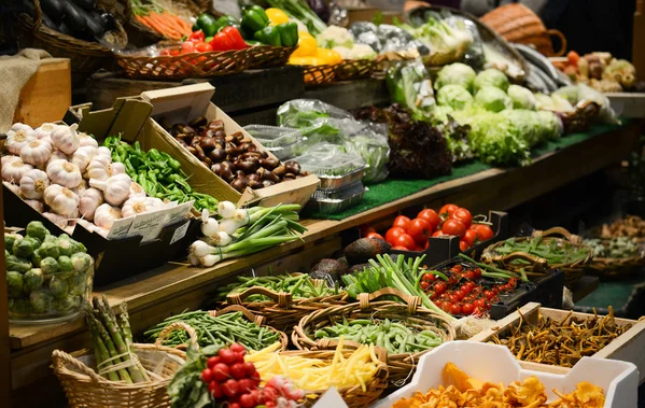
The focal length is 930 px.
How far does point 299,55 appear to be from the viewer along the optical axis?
648cm

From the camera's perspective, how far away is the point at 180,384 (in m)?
2.72

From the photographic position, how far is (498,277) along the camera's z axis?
15.9 feet

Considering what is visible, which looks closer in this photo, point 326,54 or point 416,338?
point 416,338

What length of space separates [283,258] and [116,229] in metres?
1.22

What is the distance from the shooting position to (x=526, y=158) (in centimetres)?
701

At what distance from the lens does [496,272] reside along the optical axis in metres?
4.91

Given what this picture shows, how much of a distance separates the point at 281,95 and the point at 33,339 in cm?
295

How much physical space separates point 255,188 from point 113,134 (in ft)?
2.48

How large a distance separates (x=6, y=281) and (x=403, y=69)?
4.46 meters

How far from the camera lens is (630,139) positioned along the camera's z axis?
31.8ft

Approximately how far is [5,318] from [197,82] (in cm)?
234

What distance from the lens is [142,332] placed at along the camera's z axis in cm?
384

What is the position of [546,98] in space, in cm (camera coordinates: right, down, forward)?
(206, -97, 856)

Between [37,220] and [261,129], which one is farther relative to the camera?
[261,129]

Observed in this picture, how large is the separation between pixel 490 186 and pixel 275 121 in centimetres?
174

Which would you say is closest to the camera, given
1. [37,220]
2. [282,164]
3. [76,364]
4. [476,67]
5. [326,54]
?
[76,364]

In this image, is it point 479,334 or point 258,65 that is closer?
point 479,334

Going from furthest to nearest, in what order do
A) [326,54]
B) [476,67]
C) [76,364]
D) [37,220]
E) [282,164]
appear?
1. [476,67]
2. [326,54]
3. [282,164]
4. [37,220]
5. [76,364]

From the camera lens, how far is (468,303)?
4402 millimetres

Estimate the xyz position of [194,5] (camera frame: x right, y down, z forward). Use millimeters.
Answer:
(-930, -1438, 6770)

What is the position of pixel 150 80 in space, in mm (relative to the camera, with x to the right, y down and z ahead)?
(-988, -710, 5352)

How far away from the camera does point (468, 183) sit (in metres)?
6.27
